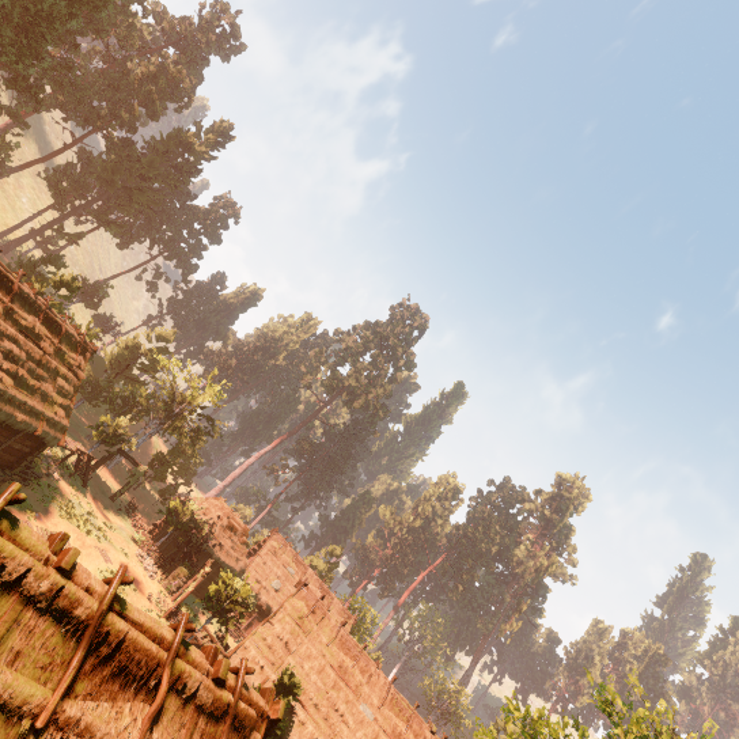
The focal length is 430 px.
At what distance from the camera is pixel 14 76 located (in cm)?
3548

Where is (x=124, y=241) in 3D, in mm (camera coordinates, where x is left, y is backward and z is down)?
(35458, -61123, -18663)

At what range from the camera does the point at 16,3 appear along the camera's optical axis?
30.8m

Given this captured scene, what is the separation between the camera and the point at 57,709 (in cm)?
627

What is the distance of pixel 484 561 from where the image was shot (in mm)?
78785

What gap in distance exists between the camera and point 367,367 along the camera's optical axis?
258 feet

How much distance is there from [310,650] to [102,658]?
20582 millimetres

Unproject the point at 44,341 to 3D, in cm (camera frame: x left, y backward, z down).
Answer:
(1776, -2326, -158)

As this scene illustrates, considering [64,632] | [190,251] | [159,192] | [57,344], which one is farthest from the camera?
[190,251]

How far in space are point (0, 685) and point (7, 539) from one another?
70.5 inches

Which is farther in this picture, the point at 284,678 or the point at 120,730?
the point at 284,678

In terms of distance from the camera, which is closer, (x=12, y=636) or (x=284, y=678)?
(x=12, y=636)

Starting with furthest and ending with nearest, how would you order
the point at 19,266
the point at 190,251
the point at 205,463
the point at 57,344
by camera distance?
the point at 205,463 → the point at 190,251 → the point at 19,266 → the point at 57,344

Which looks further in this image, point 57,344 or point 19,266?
point 19,266

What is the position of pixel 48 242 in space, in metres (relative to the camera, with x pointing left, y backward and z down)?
(43.60, -57.20, -17.34)

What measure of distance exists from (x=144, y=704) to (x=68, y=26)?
49527mm

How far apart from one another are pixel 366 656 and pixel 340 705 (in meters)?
3.24

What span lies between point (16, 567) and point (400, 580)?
7978cm

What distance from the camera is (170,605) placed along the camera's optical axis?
103 ft

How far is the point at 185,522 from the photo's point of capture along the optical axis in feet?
120

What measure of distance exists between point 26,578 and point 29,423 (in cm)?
2052

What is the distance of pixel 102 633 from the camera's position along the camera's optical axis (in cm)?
707

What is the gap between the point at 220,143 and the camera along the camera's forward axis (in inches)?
2357
